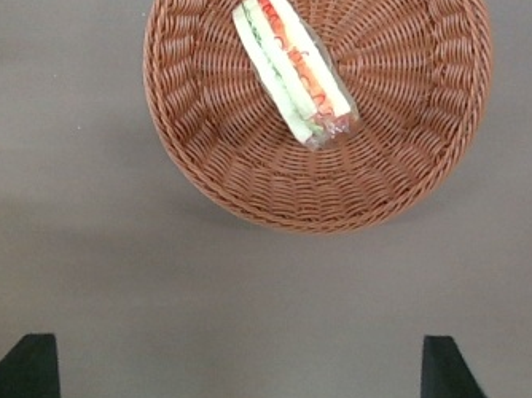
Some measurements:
| the basket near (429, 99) sideways distance from gripper | Right by 0.141m |
| the basket offset from the gripper tips along pointing direction | 0.412m |
| Image-frame vertical shift to point the fingers at the basket | Up |
